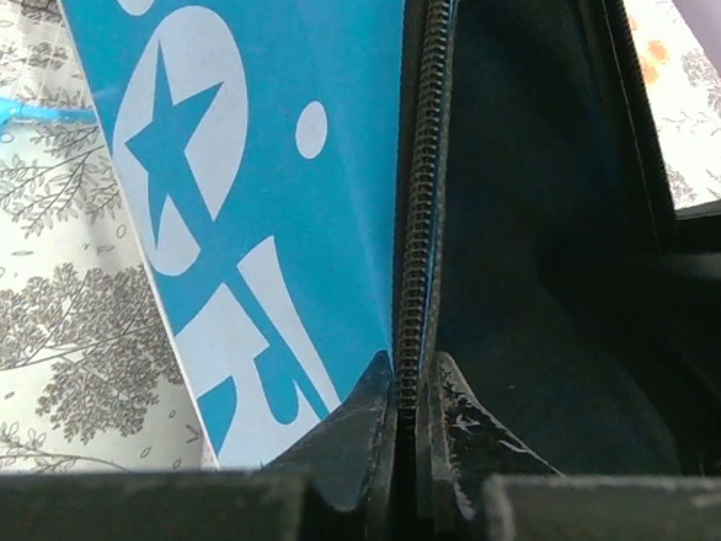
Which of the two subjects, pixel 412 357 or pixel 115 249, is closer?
pixel 412 357

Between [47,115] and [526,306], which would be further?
[47,115]

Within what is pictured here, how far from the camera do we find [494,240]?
0.180m

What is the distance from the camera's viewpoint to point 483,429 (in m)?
0.093

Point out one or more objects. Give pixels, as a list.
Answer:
- blue lettered panel (244,150)

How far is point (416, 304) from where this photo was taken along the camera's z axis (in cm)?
10.8

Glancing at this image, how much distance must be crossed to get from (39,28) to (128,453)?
0.239 metres

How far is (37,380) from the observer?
0.304 m

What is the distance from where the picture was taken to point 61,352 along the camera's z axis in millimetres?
312

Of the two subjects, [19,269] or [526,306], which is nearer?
[526,306]

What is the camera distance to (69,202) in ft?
1.111

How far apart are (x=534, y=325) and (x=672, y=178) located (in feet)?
1.367

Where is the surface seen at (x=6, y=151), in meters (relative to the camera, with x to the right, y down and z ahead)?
(-0.178, -0.060, 0.337)

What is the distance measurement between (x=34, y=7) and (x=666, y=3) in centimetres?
57.1

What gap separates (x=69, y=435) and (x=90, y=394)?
2.0cm

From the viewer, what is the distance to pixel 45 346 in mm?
311

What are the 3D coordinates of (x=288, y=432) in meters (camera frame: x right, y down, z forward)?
(-0.020, 0.046, 0.178)

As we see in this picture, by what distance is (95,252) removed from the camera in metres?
0.334
